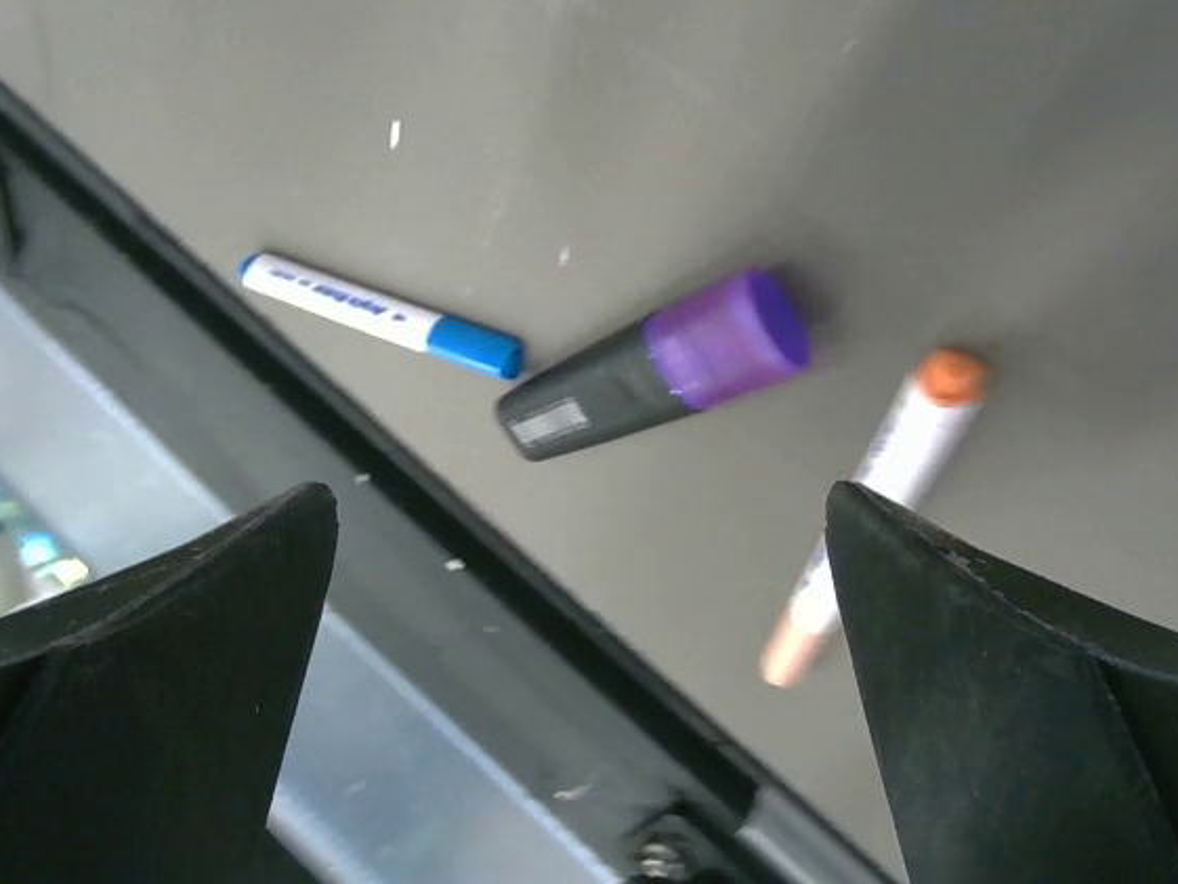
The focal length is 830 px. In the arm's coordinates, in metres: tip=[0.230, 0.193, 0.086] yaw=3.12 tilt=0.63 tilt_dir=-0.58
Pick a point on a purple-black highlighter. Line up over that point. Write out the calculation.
Purple-black highlighter: pixel (664, 370)
Where the gripper would land: (705, 370)
Offset right in the image ~ -0.011 m
Offset up in the image ~ -0.003 m
Image right, in the arm's axes = (cos(yaw), sin(yaw)) = (cos(3.12), sin(3.12)) = (-1.000, 0.022)
Image up, in the arm's axes = (-sin(yaw), cos(yaw)) = (-0.022, -1.000)
Move = offset right * image right + offset up * image up = -0.011 * (-1.000, 0.022) + (-0.003) * (-0.022, -1.000) = (0.011, 0.003) m
Goal = tip + move = (0.230, 0.193) + (0.011, 0.003) = (0.241, 0.196) m
Length of the move = sqrt(0.011**2 + 0.003**2) = 0.011 m
Lined up to begin with (within 0.02 m)? 0.011 < 0.02, so yes
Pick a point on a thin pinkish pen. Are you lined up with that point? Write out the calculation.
Thin pinkish pen: pixel (910, 450)
Where the gripper would land: (705, 370)
Offset right in the image ~ 0.046 m
Offset up in the image ~ -0.008 m
Image right, in the arm's axes = (cos(yaw), sin(yaw)) = (cos(3.12), sin(3.12)) = (-1.000, 0.022)
Image up, in the arm's axes = (-sin(yaw), cos(yaw)) = (-0.022, -1.000)
Move = offset right * image right + offset up * image up = 0.046 * (-1.000, 0.022) + (-0.008) * (-0.022, -1.000) = (-0.046, 0.009) m
Goal = tip + move = (0.230, 0.193) + (-0.046, 0.009) = (0.184, 0.202) m
Length of the move = sqrt((-0.046)**2 + 0.009**2) = 0.047 m
Lined up (within 0.02 m)? 0.047 >= 0.02, so no
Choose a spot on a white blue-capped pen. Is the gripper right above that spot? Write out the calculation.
White blue-capped pen: pixel (381, 316)
Where the gripper would land: (705, 370)
Offset right in the image ~ -0.118 m
Offset up in the image ~ -0.025 m, ignoring height (the point only appears above the landing spot because of the viewpoint)
Image right, in the arm's axes = (cos(yaw), sin(yaw)) = (cos(3.12), sin(3.12)) = (-1.000, 0.022)
Image up, in the arm's axes = (-sin(yaw), cos(yaw)) = (-0.022, -1.000)
Move = offset right * image right + offset up * image up = -0.118 * (-1.000, 0.022) + (-0.025) * (-0.022, -1.000) = (0.119, 0.022) m
Goal = tip + move = (0.230, 0.193) + (0.119, 0.022) = (0.349, 0.215) m
Length of the move = sqrt(0.119**2 + 0.022**2) = 0.121 m
Lined up (within 0.02 m)? 0.121 >= 0.02, so no
